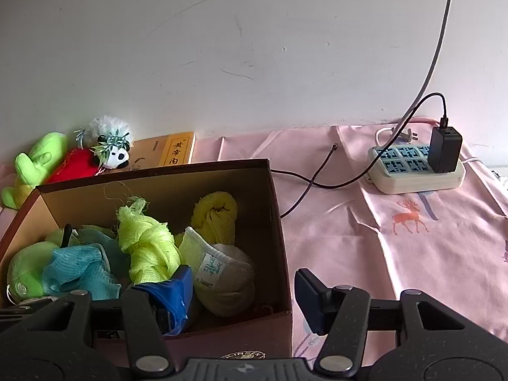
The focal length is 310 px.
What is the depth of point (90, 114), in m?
0.582
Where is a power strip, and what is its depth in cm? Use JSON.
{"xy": [414, 171], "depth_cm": 43.7}
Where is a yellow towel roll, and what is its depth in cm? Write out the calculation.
Position in the image: (214, 214)
Edge pixels: (192, 215), (236, 219)
Apparent size = √((236 − 192)² + (219 − 215)²) = 44 px
Real size ≈ 5.2 cm
Distance = focal length × real size / apparent size = 310 × 5.2 / 44 = 36.6 cm
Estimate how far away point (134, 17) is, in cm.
47.2
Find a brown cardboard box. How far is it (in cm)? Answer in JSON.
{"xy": [276, 225], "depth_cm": 28.8}
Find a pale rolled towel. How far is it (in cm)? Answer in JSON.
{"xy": [221, 271], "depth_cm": 26.9}
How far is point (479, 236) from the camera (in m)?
0.359
